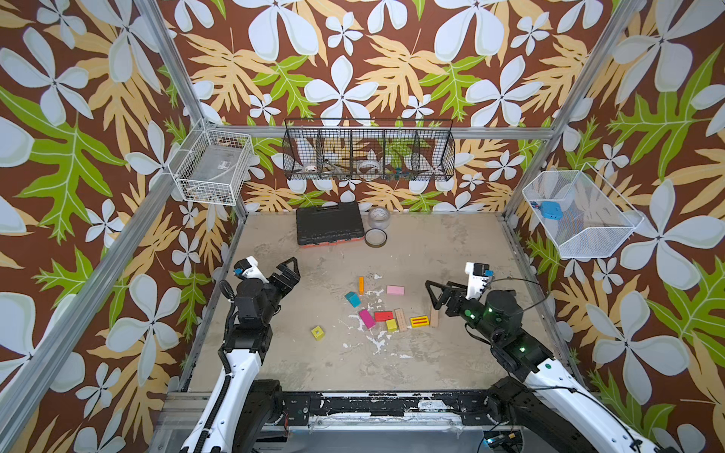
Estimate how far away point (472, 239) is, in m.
1.145
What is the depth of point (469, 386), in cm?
80.0
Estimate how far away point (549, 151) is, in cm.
99.7
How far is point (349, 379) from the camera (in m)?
0.813
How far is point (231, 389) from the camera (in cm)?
48.4
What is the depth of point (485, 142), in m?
0.994
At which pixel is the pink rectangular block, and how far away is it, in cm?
(392, 290), 97.5 cm
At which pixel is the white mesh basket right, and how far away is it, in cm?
(596, 221), 78.8 cm
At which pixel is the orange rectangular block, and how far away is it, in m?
(361, 280), 0.988 m
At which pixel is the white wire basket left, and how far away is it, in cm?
(212, 166), 87.2 cm
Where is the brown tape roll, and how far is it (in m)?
(376, 238), 1.145 m
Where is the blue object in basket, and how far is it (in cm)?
(552, 210), 87.1 cm
